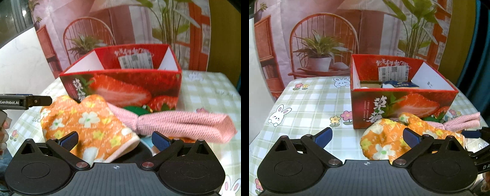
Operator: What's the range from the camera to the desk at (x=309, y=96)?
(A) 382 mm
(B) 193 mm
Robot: A
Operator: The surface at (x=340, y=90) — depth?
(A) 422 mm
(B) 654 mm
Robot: A
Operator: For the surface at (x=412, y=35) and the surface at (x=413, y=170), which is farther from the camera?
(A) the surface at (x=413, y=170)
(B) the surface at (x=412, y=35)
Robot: B
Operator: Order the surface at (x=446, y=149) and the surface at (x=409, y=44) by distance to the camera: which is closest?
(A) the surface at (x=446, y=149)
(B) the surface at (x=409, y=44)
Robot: A
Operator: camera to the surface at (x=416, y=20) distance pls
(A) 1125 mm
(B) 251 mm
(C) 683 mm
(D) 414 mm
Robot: D
